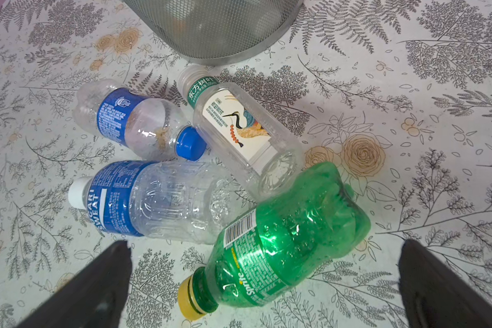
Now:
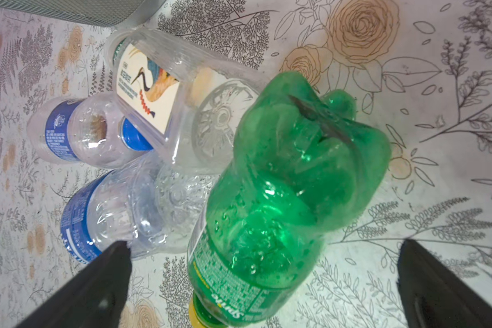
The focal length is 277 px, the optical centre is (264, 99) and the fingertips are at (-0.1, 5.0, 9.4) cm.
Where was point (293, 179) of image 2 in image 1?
[330, 219]
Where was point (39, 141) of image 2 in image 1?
[86, 106]
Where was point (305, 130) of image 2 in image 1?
[340, 198]
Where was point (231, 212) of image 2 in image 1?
[281, 223]
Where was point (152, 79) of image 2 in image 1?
[246, 123]
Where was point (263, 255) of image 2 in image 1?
[292, 255]
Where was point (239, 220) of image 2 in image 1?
[284, 229]
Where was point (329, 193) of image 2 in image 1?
[342, 236]
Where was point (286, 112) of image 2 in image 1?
[334, 186]
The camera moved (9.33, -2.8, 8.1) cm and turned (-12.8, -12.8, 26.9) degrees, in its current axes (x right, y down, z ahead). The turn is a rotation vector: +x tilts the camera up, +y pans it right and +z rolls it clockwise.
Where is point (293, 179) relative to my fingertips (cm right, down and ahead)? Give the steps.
Same point in image 1: (330, 219)
Lens distortion: small
Without the rotation = (330, 219) rotated by (12.8, 12.8, -26.9) degrees = (429, 103)
Parallax in x = 429 - 293 = 136 px
Pixels from centre = 429 - 264 = 165 px
Depth = (focal length · move right - pixels from centre · move ahead) / parallax = (277 · 9.33 - 165 · 8.1) / 136 = (2584.41 - 1336.5) / 136 = 1247.91 / 136 = 9.2 cm
Right of the camera ≈ 0.9 cm
Down from the camera ≈ 2.4 cm
From the fingertips = (right, down, depth) - fingertips = (0.9, 2.4, 9.2) - (-0.1, 5.0, 9.4) = (1.0, -2.6, -0.2) cm
Between the fingers? no
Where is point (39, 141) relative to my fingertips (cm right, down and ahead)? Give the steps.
Same point in image 1: (86, 106)
Lens distortion: small
Without the rotation = (86, 106) rotated by (12.8, 12.8, -26.9) degrees = (169, 106)
Parallax in x = 169 - 39 = 130 px
Pixels from centre = 169 - 264 = -95 px
Depth = (focal length · move right - pixels from centre · move ahead) / parallax = (277 · 9.33 - (-95) · 8.1) / 130 = (2584.41 - (-769.5)) / 130 = 3353.91 / 130 = 25.8 cm
Right of the camera ≈ -21.0 cm
Down from the camera ≈ 3.6 cm
From the fingertips = (right, down, depth) - fingertips = (-21.0, 3.6, 25.8) - (-0.1, 5.0, 9.4) = (-20.9, -1.4, 16.4) cm
Between the fingers? no
